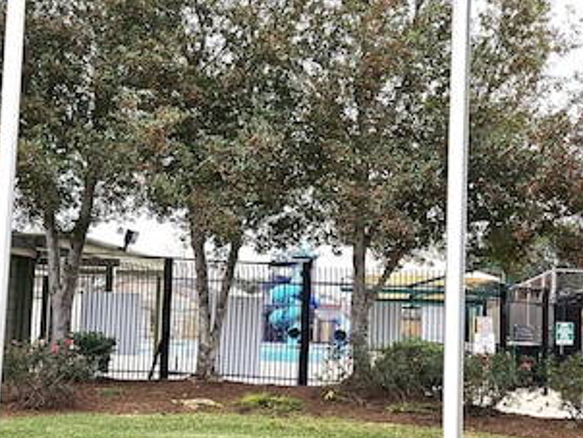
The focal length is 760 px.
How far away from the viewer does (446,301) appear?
150 inches

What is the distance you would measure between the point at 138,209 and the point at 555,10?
283 inches

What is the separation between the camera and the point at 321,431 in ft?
27.0

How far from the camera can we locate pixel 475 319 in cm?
1442

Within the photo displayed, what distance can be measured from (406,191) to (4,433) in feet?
19.0

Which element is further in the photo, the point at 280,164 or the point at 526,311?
the point at 526,311

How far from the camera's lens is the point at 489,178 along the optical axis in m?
10.6

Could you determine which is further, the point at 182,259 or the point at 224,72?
the point at 182,259

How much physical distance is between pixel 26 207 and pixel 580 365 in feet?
27.2

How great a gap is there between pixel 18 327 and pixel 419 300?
7722mm

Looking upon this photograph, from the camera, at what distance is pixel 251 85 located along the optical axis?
37.9ft

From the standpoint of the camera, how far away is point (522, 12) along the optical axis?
10.9 metres

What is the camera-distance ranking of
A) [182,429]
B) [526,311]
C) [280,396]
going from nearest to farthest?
[182,429] → [280,396] → [526,311]

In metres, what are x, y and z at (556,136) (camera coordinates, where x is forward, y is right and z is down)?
(10.24, 3.58, -1.11)

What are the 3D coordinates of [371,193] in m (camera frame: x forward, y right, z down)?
(10.11, 1.07, -0.32)

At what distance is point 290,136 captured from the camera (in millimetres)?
11213

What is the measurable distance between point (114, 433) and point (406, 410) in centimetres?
380

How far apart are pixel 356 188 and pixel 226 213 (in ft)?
6.07

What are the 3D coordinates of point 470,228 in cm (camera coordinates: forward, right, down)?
(1124, 265, 15)

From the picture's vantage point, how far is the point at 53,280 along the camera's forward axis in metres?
12.7

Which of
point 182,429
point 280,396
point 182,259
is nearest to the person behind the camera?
point 182,429

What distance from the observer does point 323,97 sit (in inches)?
436

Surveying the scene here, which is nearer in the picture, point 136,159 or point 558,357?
point 136,159
